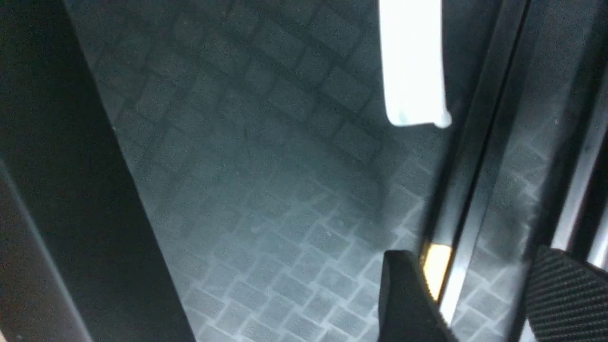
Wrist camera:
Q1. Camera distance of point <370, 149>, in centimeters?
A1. 11.9 centimetres

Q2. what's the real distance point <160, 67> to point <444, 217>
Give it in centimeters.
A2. 8.7 centimetres

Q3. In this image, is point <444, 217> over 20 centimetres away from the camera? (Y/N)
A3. N

